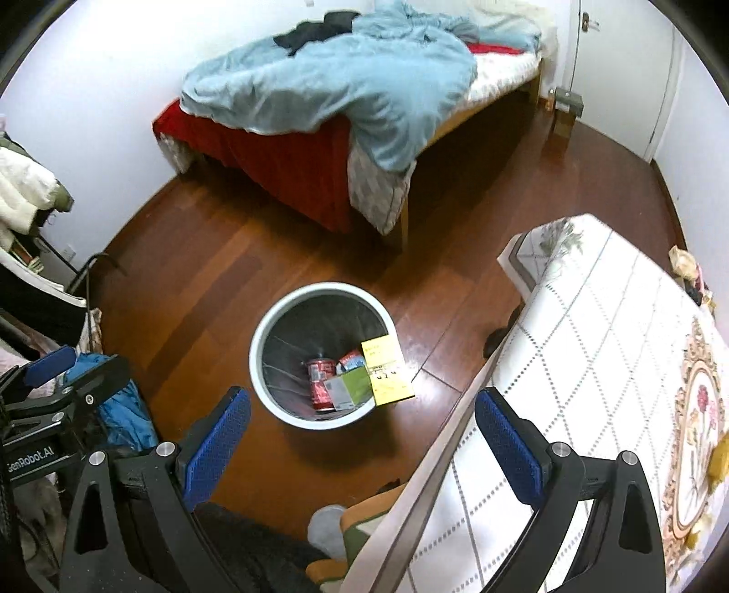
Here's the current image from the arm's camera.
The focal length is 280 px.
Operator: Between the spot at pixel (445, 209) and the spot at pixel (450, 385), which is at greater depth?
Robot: the spot at pixel (445, 209)
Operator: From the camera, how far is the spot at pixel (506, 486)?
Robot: 0.180 meters
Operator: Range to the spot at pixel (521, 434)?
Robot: 0.074 meters
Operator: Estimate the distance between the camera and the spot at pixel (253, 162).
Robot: 0.821 meters
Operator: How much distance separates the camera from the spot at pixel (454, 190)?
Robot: 0.962 meters
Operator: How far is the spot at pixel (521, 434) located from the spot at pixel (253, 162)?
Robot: 1.019 meters
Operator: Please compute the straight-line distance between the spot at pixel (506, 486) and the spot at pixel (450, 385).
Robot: 0.472 meters
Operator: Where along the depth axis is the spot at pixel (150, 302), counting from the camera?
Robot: 0.908 meters
